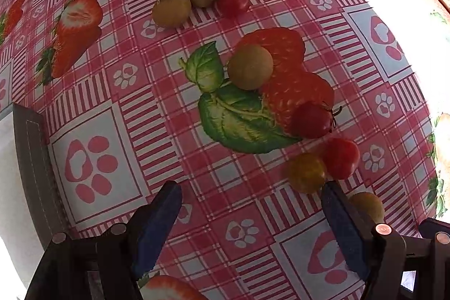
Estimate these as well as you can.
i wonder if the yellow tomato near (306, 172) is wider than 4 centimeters no
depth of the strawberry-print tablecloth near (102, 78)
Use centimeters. 13.0
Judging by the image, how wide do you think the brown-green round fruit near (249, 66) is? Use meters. 0.024
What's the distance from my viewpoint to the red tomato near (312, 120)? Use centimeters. 11.9
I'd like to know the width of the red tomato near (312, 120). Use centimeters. 2.4
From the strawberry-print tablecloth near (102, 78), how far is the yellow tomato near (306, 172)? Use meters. 0.145
